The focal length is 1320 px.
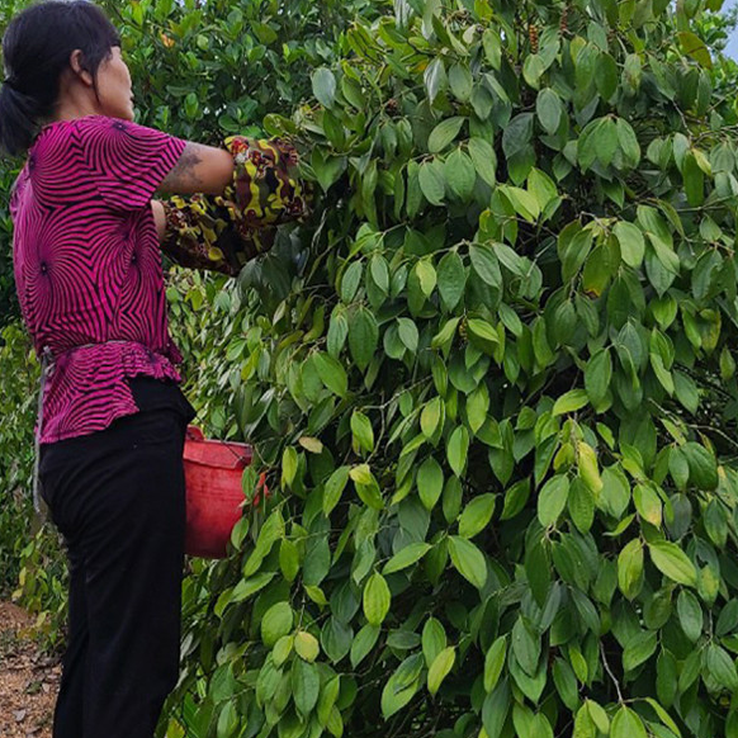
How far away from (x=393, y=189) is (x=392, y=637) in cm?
69

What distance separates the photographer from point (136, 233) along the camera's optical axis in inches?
91.7

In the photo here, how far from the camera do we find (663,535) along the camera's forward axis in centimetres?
182

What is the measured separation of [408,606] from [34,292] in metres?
0.87

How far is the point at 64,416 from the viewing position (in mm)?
2246

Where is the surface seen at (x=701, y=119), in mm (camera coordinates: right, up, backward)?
(551, 413, -2172)

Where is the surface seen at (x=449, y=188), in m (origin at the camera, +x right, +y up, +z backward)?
(0.12, 0.27, -1.98)

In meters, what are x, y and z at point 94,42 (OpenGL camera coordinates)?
(-0.49, 0.58, -2.43)

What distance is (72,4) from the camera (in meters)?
2.44

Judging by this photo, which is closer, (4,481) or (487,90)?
(487,90)

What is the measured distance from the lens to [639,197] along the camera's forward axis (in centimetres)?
209

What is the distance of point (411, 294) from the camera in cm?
196

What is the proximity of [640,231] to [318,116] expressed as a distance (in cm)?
62

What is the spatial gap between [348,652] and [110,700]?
1.44 ft

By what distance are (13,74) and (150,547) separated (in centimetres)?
91

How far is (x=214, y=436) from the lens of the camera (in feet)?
9.01

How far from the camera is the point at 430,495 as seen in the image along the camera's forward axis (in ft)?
6.22

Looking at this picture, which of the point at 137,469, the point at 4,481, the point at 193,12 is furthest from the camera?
the point at 4,481

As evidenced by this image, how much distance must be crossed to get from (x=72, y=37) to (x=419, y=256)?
82 centimetres

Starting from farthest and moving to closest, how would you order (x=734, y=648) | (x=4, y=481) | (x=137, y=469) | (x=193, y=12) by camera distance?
(x=4, y=481), (x=193, y=12), (x=137, y=469), (x=734, y=648)

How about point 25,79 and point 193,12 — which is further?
point 193,12

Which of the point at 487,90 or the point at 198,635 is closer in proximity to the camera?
the point at 487,90

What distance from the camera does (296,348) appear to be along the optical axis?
223 centimetres
